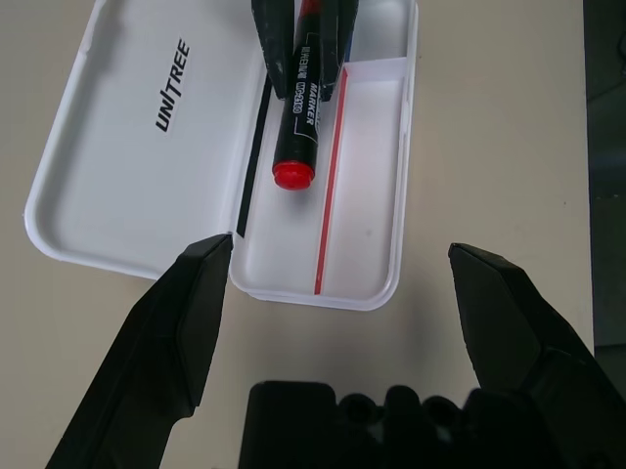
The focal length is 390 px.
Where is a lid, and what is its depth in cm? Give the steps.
Pixel: (142, 171)
Edge pixels: (58, 111), (249, 149)
Apparent size = √((249 − 58)² + (149 − 111)²) = 195 px
Actual size ≈ 9.5 cm
Depth = focal length × actual size / apparent size = 390 × 9.5 / 195 = 19.0 cm
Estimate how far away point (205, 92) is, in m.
0.214
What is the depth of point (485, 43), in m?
0.218
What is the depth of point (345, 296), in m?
0.193
